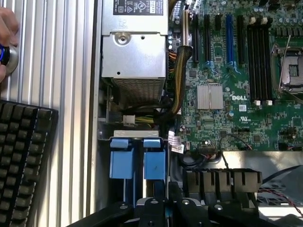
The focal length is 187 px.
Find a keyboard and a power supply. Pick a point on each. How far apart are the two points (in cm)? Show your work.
Keyboard: pixel (23, 161), depth ≈ 30.2 cm
Power supply: pixel (135, 56), depth ≈ 18.1 cm
Difference across the image ≈ 23.4 cm
Depth difference = 30.2 − 18.1 = 12.1 cm
Total distance = √(difference across the image² + depth difference²) = √(23.4² + 12.1²) = 26.3 cm
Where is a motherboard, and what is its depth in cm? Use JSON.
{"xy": [237, 94], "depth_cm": 32.5}
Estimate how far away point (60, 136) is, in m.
0.341
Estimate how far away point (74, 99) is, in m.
0.348
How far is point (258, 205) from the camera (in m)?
0.231
